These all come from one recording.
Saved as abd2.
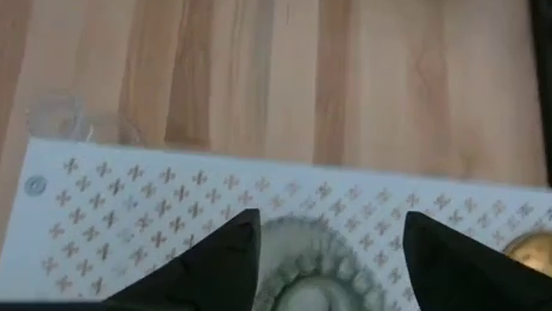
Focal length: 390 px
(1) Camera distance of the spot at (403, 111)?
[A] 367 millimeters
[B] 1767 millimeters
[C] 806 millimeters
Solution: [A]
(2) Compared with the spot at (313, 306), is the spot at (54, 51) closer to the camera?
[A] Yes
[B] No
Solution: [B]
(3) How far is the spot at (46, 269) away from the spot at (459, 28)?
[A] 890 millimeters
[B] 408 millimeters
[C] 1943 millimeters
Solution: [B]
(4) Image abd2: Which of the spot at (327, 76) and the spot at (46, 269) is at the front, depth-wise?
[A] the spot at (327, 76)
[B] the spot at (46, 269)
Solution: [B]
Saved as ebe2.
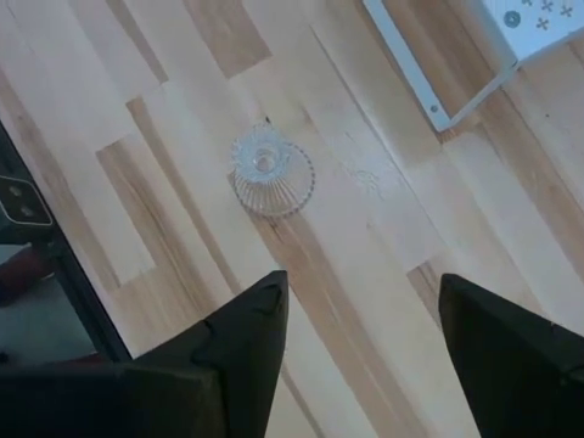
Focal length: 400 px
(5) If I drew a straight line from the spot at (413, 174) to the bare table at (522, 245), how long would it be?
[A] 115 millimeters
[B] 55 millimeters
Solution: [A]
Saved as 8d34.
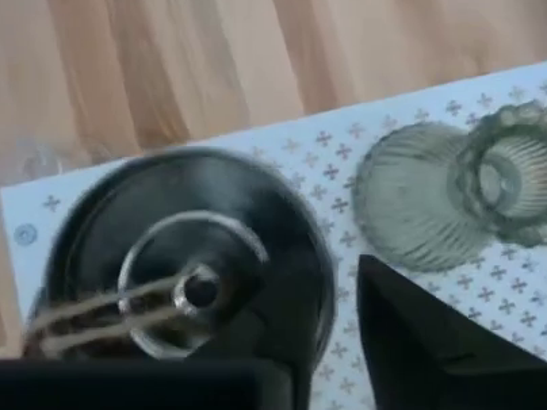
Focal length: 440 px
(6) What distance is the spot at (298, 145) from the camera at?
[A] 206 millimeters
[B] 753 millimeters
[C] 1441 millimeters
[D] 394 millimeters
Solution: [A]
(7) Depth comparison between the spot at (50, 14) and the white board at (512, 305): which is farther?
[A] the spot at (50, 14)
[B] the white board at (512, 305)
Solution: [A]
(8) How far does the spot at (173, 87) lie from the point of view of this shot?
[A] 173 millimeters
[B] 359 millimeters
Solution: [B]
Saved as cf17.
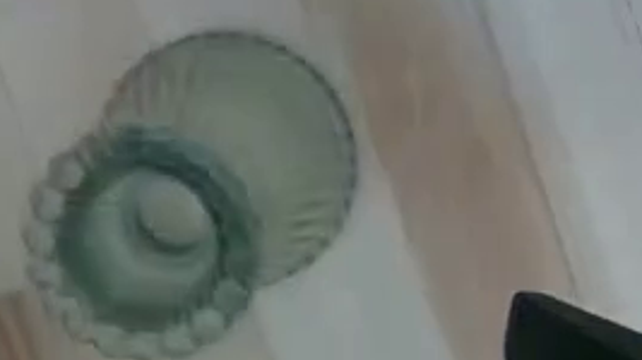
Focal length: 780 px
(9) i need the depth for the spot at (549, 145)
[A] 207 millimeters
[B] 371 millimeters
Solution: [A]
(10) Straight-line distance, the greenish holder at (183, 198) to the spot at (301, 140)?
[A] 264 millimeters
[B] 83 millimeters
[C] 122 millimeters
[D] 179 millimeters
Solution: [B]
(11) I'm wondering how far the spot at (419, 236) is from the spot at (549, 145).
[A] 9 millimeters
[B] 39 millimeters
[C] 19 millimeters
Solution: [B]
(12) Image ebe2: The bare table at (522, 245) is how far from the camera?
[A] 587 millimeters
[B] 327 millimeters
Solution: [B]
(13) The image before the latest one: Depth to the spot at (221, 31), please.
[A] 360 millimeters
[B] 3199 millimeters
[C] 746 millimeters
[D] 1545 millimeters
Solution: [A]
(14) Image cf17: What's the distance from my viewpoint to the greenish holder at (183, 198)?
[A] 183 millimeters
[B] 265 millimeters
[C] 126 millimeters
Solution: [C]
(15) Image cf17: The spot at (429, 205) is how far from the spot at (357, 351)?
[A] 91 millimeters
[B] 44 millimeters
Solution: [B]
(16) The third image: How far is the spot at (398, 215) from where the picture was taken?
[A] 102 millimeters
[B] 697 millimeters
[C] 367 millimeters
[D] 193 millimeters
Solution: [D]
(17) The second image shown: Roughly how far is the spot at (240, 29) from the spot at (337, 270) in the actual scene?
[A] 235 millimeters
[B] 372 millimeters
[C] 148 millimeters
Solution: [A]
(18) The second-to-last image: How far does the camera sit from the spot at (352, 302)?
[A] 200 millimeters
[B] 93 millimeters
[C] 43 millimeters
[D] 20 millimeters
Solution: [A]
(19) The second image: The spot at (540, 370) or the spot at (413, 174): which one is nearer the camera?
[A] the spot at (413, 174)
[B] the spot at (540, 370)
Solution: [B]
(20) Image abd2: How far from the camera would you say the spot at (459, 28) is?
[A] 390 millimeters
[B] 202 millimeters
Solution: [A]
